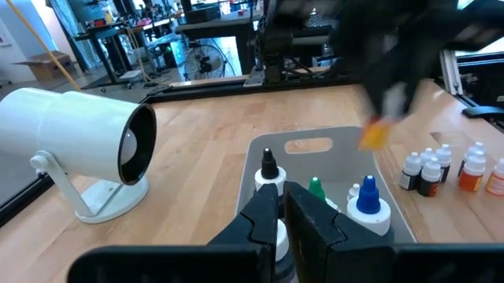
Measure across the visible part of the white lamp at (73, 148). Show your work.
True span ≈ 12.9 cm
Endpoints: (66, 196), (82, 93)
Span in pixels = sqrt((82 - 66)^2 + (196 - 93)^2) = 104 px
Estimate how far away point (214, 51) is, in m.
3.40
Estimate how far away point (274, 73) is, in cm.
66.7
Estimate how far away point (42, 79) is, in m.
4.56
